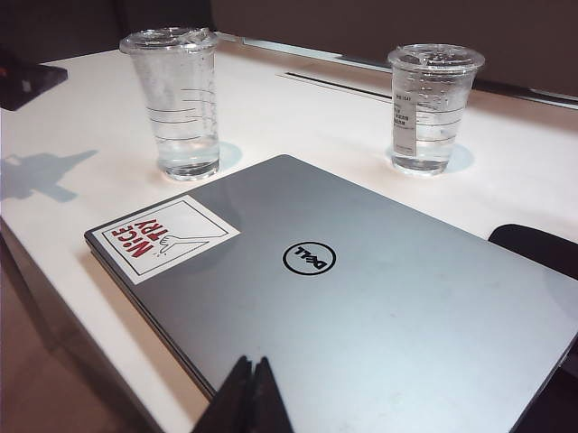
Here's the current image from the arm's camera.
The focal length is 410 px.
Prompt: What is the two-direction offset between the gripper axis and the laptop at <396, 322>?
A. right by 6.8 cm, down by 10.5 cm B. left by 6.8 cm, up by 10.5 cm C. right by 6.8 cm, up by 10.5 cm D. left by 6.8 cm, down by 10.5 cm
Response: A

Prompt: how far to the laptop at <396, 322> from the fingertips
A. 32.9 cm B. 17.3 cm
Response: B

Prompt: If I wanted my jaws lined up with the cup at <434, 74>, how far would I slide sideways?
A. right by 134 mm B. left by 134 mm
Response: A

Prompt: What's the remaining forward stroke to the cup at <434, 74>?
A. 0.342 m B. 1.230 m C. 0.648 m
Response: A

